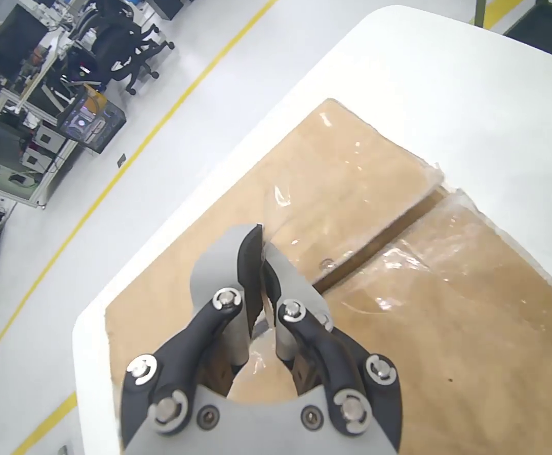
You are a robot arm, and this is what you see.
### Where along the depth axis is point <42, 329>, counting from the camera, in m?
1.88

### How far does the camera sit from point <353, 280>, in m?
0.14

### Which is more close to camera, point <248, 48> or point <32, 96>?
point <248, 48>

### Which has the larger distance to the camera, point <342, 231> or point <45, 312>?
point <45, 312>

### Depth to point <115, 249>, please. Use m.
1.71

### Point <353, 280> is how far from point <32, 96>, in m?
3.42

